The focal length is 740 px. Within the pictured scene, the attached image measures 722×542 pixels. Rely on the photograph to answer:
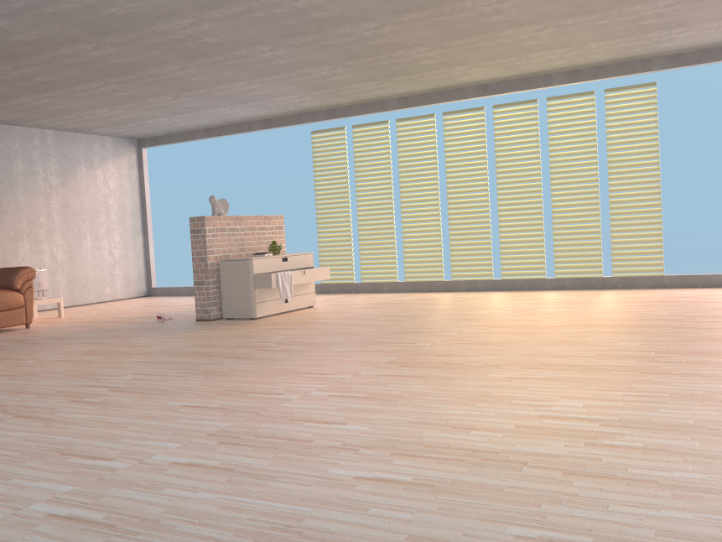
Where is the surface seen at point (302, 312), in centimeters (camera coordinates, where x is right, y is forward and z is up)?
(-62, 778, -44)

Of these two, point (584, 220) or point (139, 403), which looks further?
point (584, 220)

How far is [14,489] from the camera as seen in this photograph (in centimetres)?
246

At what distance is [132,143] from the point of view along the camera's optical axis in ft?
37.6

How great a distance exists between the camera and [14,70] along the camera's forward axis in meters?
6.73

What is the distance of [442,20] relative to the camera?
19.8 ft

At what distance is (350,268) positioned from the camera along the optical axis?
9976 millimetres

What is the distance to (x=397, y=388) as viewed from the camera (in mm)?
3747

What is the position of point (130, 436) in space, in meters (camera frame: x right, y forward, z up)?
(-0.96, 3.07, -0.69)

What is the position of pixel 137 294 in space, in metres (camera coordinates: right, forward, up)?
(-3.48, 11.48, -0.37)

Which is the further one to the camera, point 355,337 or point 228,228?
point 228,228

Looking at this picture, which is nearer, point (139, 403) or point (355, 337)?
point (139, 403)

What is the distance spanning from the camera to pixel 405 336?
559 cm

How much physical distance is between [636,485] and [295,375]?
2.36 metres

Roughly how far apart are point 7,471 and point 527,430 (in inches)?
75.8

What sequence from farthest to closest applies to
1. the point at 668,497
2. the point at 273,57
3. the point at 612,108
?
the point at 612,108
the point at 273,57
the point at 668,497

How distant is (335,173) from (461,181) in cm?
180

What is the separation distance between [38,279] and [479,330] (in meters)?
5.69

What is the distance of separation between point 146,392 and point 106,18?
9.73 ft

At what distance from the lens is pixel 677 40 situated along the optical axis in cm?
730

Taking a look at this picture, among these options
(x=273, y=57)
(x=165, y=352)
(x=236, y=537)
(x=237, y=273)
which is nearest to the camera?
(x=236, y=537)

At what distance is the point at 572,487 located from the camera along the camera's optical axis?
2.21 meters

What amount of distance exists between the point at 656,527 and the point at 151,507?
1.42 meters
